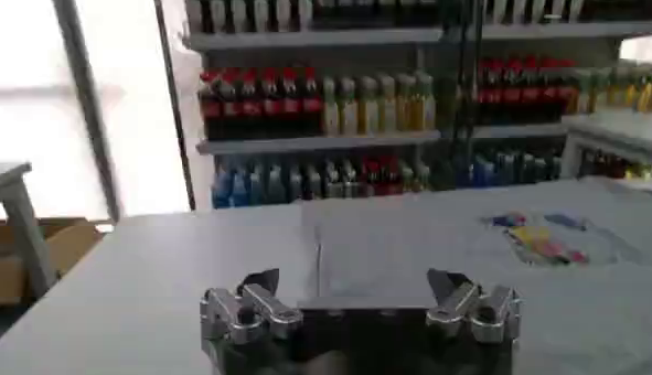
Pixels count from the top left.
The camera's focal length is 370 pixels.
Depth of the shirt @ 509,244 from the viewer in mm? Roughly 412 mm.
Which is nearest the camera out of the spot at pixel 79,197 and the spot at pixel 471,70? Pretty sure it's the spot at pixel 471,70.
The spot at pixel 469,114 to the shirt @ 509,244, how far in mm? Around 895 mm, point to point.
